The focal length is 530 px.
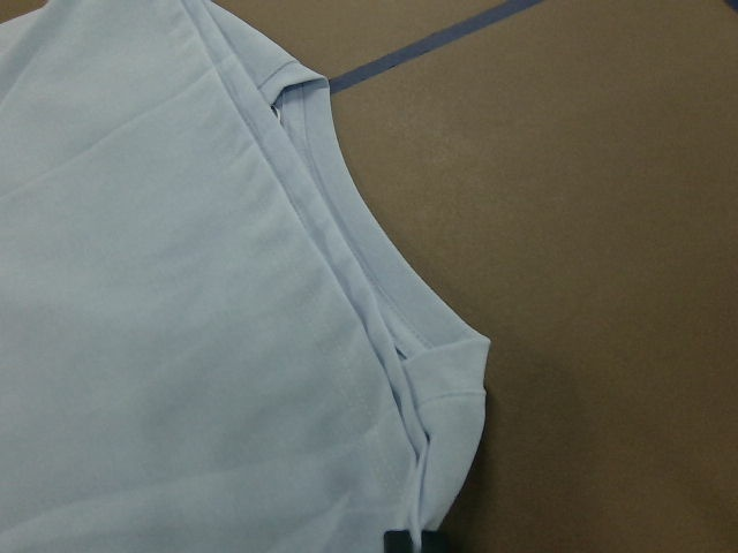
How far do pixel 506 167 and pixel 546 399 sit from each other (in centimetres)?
10.3

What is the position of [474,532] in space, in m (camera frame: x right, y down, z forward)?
(0.035, 0.086, 0.178)

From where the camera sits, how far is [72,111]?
307 mm

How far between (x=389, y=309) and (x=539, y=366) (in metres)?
0.061

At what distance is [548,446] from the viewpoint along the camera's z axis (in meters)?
0.185

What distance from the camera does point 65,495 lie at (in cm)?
20.8

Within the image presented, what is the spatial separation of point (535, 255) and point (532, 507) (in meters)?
0.095

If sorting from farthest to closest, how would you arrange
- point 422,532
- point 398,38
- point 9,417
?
point 398,38, point 9,417, point 422,532

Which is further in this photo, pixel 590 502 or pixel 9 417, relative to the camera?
pixel 9 417

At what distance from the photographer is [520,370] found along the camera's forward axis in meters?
0.198

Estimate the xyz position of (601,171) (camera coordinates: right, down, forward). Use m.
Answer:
(0.099, -0.044, 0.228)

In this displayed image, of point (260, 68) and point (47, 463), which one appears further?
point (260, 68)

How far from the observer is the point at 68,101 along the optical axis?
0.311 metres

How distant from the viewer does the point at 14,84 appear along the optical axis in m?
0.329

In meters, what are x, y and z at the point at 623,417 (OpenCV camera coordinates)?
(0.088, 0.050, 0.185)

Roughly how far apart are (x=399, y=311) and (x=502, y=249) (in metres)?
0.050

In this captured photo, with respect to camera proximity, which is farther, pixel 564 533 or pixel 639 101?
pixel 639 101

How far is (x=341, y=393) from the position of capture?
0.204m

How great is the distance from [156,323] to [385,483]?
0.398 feet

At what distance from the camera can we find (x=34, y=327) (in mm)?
245

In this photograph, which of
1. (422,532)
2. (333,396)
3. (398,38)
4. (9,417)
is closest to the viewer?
(422,532)

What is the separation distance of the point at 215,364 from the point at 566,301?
0.143m

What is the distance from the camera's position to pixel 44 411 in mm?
226
